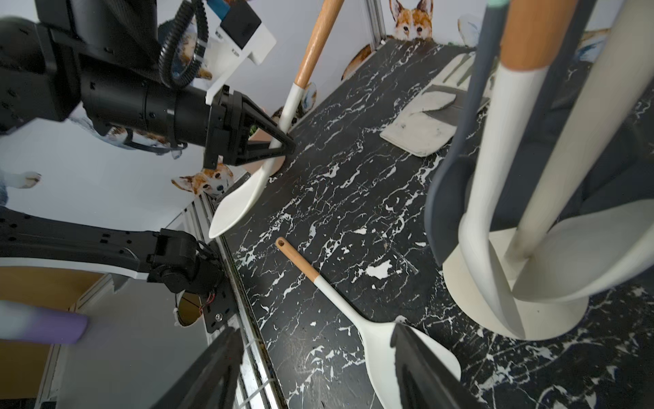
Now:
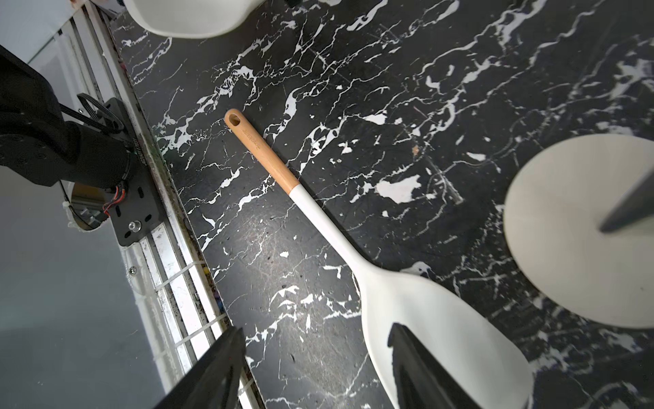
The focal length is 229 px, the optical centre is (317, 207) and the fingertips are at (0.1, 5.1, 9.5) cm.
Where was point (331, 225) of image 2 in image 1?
[341, 299]
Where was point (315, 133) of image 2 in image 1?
[327, 244]
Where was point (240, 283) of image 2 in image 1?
[285, 349]
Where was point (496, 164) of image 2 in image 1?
[433, 247]
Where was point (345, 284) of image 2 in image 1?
[354, 339]
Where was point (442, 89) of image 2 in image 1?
[395, 210]
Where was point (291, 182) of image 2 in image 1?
[315, 274]
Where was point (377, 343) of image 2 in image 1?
[378, 379]
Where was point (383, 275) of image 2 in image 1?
[376, 326]
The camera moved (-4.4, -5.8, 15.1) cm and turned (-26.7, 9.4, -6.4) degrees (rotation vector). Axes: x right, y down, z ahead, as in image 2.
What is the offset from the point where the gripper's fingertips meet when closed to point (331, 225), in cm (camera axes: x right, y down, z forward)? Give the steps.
Match in image 1: (341, 299)
Lens distortion: small, but non-square pixels can throw off triangulation
Depth: about 22.4 cm
Right of the camera = (x - centre x) * depth / focal length = (331 - 317) * 22.4 / 229 = 1.4 cm
Down from the camera = (y - centre y) * depth / focal length = (225 - 207) * 22.4 / 229 = 1.8 cm
Offset = (right, down, depth) - fingertips = (1.4, 1.8, 22.4) - (0.1, 5.1, 9.5) = (1.3, -3.3, 12.9) cm
Would closing now pinch that exact spot? no
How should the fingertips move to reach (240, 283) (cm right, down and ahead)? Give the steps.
Match in image 1: (285, 349)
Lens distortion: small, but non-square pixels can throw off triangulation
Depth: about 24.7 cm
Right of the camera: about -8.3 cm
Down from the camera: about 7.6 cm
Offset = (right, down, depth) - fingertips = (-8.3, 7.6, 24.7) - (0.1, 5.1, 9.5) = (-8.4, 2.5, 15.2) cm
Would closing now pinch that exact spot? no
